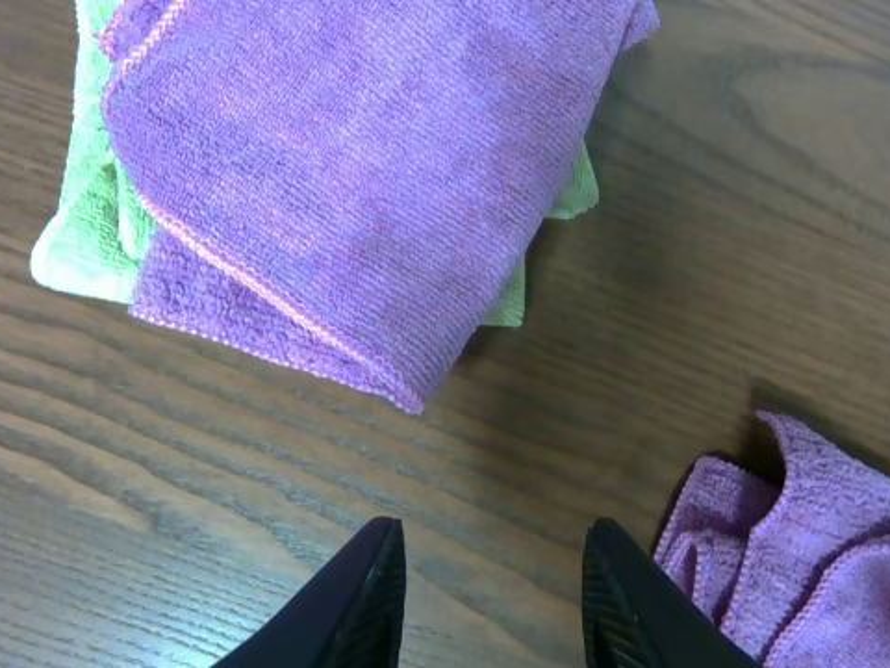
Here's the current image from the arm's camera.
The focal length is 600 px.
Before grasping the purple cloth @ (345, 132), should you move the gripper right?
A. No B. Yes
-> A
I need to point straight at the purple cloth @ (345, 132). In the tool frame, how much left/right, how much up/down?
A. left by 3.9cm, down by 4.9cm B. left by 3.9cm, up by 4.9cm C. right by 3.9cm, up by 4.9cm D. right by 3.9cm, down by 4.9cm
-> B
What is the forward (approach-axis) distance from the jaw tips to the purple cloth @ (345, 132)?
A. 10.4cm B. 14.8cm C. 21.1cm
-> A
